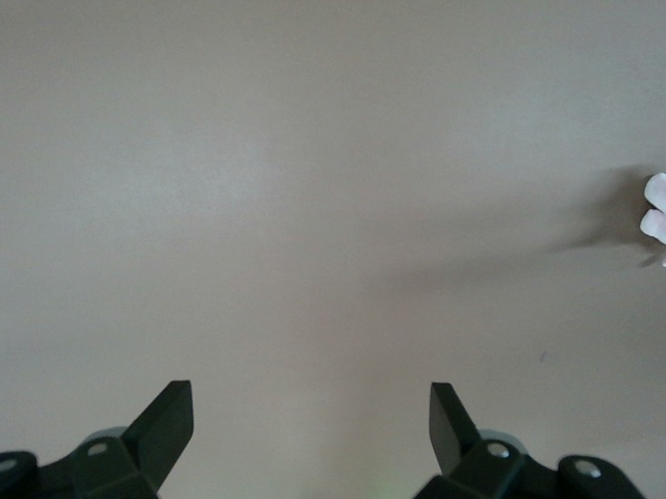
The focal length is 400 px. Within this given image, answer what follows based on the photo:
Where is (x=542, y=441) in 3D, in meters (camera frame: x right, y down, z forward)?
(0.350, 0.318, 0.678)

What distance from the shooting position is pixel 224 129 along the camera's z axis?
0.593 m

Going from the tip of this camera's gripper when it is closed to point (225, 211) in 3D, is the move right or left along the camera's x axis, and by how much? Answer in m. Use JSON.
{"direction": "left", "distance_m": 0.158}

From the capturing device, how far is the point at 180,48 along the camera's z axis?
574 mm

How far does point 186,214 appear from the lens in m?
0.612

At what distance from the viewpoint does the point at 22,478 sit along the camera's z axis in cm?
10.0

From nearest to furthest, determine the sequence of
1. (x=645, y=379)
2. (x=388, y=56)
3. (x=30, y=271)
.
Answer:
(x=388, y=56)
(x=30, y=271)
(x=645, y=379)

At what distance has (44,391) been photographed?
65.2 centimetres

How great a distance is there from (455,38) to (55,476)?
648 millimetres

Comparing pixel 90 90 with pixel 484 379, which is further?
pixel 484 379

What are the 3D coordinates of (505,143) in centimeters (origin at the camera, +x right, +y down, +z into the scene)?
(25.3, -16.5, 60.2)

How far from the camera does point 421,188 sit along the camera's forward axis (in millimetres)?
611

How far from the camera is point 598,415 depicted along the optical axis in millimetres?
672

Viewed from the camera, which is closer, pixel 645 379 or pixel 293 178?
pixel 293 178

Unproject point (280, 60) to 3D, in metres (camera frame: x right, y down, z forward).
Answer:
(-0.080, -0.279, 0.579)

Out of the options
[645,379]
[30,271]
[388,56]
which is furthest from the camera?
[645,379]

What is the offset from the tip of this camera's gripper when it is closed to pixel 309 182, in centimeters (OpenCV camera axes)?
(-3.0, -17.0, 44.3)

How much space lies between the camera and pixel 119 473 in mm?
97

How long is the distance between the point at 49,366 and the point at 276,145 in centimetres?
51.0

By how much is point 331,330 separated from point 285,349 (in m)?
0.081

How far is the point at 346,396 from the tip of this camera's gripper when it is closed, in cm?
52.7

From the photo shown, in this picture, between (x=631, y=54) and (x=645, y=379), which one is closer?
(x=631, y=54)

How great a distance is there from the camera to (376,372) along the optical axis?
65.6cm

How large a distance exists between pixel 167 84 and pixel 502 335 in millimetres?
641

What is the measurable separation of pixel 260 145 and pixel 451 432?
1.784 ft

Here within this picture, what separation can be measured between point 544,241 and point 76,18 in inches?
30.04

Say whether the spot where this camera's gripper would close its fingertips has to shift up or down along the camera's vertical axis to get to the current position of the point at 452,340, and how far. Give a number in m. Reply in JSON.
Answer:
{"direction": "down", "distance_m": 0.077}
